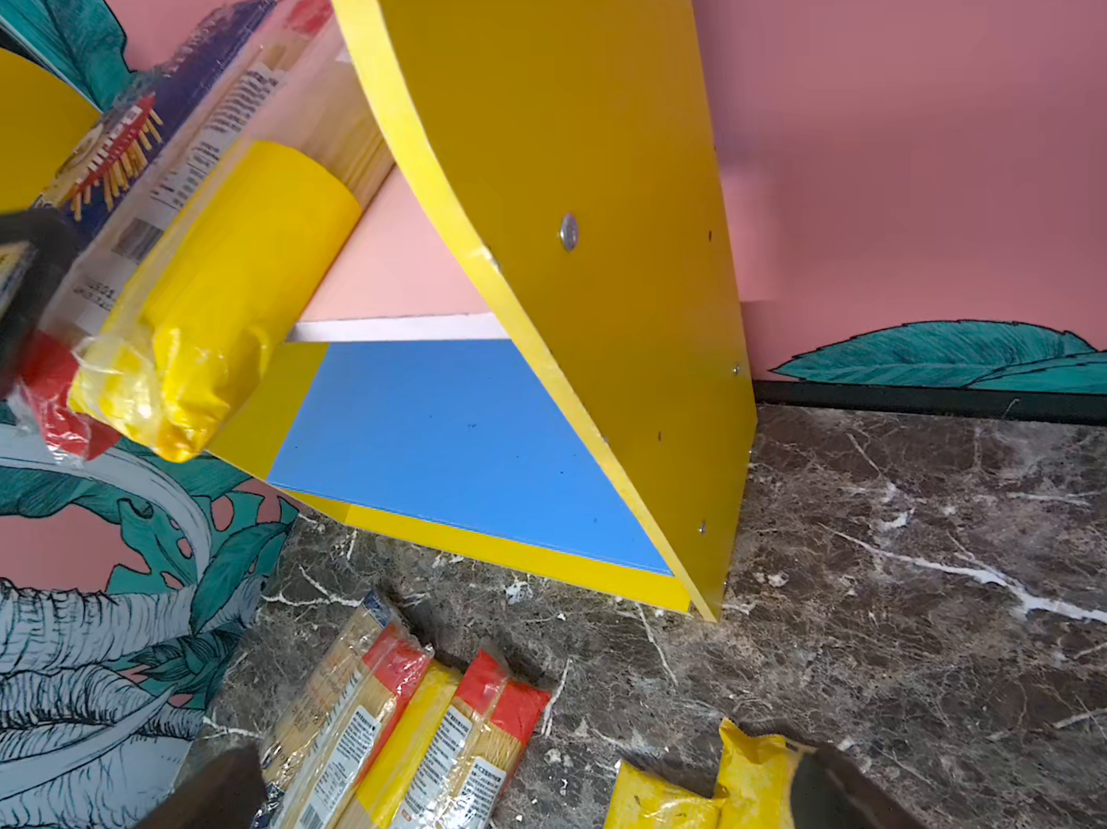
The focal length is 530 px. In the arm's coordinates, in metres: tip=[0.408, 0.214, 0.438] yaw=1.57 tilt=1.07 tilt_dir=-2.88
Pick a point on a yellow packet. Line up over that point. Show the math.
Yellow packet: at (659, 824)
Going straight down, the gripper lands at: (752, 812)
Offset right in the picture ≈ -0.070 m
Offset up in the picture ≈ -0.008 m
Picture right, in the arm's axes = (cos(yaw), sin(yaw)) = (cos(1.57), sin(1.57)) = (0.001, 1.000)
Picture up, in the arm's axes = (-sin(yaw), cos(yaw)) = (-1.000, 0.001)
Move = offset right × picture right + offset up × picture up = -0.070 × (0.001, 1.000) + (-0.008) × (-1.000, 0.001) = (0.008, -0.070) m
Goal = tip + move = (0.408, 0.214) + (0.008, -0.070) = (0.416, 0.144) m
Distance to move = √(0.008² + (-0.070)²) = 0.070 m
Lined up already (within 0.02 m)? 0.070 ≥ 0.02, so no
